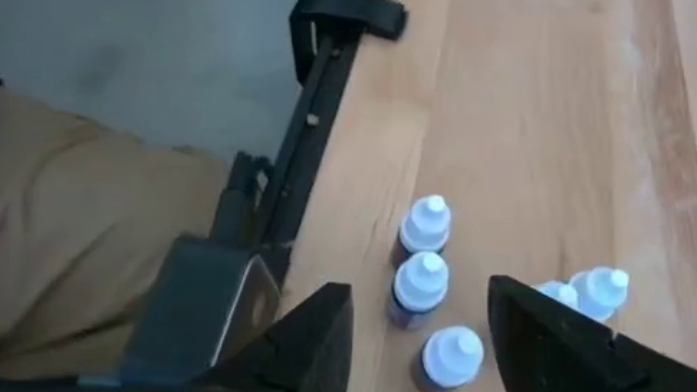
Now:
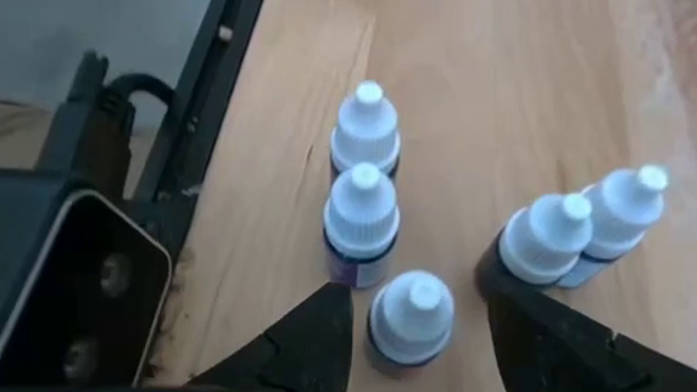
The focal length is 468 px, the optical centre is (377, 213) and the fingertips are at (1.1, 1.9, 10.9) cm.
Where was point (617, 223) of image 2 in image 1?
[595, 305]
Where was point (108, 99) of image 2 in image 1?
[247, 184]
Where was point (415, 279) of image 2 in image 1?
[461, 334]
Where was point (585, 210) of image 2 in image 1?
[573, 297]
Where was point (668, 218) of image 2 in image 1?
[639, 295]
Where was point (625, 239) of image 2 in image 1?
[601, 314]
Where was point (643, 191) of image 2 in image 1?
[613, 287]
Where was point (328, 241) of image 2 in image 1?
[394, 297]
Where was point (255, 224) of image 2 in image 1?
[333, 274]
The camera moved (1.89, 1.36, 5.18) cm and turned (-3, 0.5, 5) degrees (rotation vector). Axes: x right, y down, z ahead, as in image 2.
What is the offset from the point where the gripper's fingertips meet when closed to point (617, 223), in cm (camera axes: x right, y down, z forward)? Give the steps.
In image 1: (595, 305)
Lens distortion: small
Without the rotation = (595, 305) rotated by (3, -0.5, -5) degrees = (594, 261)
Parallax in y = 261 − 223 = 38 px
Pixels from centre = 261 − 213 = 48 px
Depth = (focal length × move down − pixels from centre × move ahead) ÷ parallax = (468 × 1.36 − 48 × 5.18) ÷ 38 = (636.48 − 248.64) ÷ 38 = 387.84 ÷ 38 = 10.2 cm
Right of the camera = (x − centre x) × depth ÷ focal length = (617 − 377) × 10.2 ÷ 468 = 5.2 cm
Down from the camera = (y − centre y) × depth ÷ focal length = (223 − 213) × 10.2 ÷ 468 = 0.2 cm
From the fingertips = (right, down, depth) − fingertips = (5.2, 0.2, 10.2) − (1.1, 1.9, 10.9) = (4.1, -1.7, -0.7) cm
Between the fingers? maybe
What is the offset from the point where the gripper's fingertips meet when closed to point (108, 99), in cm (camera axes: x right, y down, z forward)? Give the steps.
In image 1: (247, 184)
Lens distortion: small
Without the rotation = (247, 184) rotated by (3, -0.5, -5) degrees = (239, 171)
Parallax in x = 239 − 108 = 131 px
Pixels from centre = 239 − 377 = -138 px
Depth = (focal length × move right − pixels from centre × move ahead) ÷ parallax = (468 × 1.89 − (-138) × 5.18) ÷ 131 = (884.52 − (-714.84)) ÷ 131 = 1599.36 ÷ 131 = 12.2 cm
Right of the camera = (x − centre x) × depth ÷ focal length = (108 − 377) × 12.2 ÷ 468 = -7.0 cm
Down from the camera = (y − centre y) × depth ÷ focal length = (99 − 213) × 12.2 ÷ 468 = -3.0 cm
From the fingertips = (right, down, depth) − fingertips = (-7.0, -3.0, 12.2) − (1.1, 1.9, 10.9) = (-8.1, -4.9, 1.3) cm
Between the fingers? no
